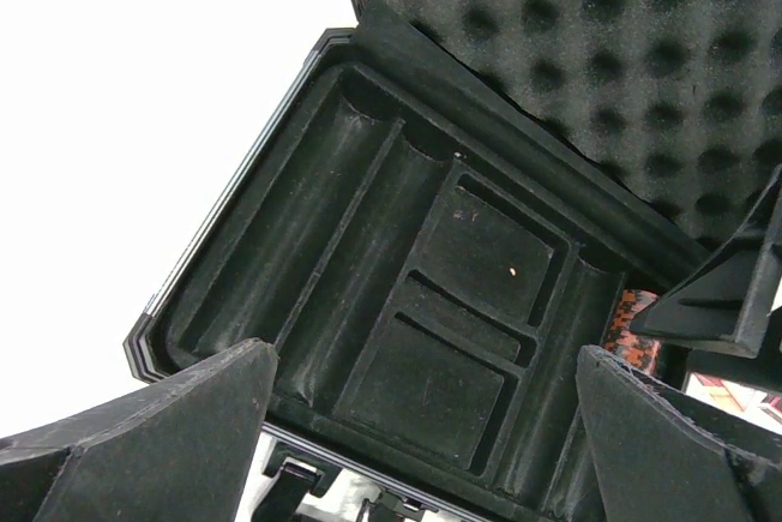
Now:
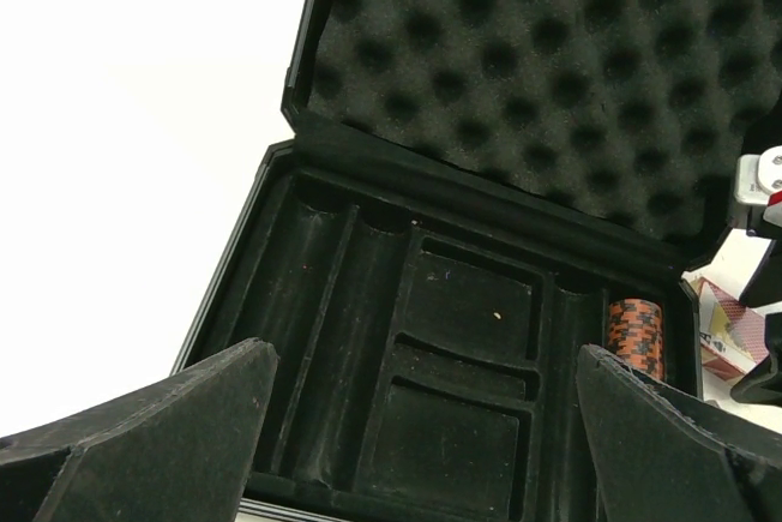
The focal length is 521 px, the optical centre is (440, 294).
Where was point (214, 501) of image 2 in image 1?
on the gripper
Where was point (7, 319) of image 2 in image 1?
[5, 151]
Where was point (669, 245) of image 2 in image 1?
[700, 247]
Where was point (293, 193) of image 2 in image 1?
[338, 88]
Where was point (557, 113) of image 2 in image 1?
[643, 80]
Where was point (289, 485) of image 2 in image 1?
[275, 400]
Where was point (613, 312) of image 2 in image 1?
[625, 299]
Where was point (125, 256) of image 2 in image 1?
[143, 110]
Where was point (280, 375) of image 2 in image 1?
[284, 282]
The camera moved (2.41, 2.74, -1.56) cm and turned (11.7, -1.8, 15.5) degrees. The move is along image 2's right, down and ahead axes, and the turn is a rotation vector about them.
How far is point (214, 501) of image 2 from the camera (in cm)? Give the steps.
Same point in image 1: it moves with the camera, so can't triangulate
Depth by eye: about 11.2 cm
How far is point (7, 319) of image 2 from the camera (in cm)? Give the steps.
Same point in image 1: (5, 151)
Lens distortion: too large to triangulate
Depth by eye: about 28.3 cm
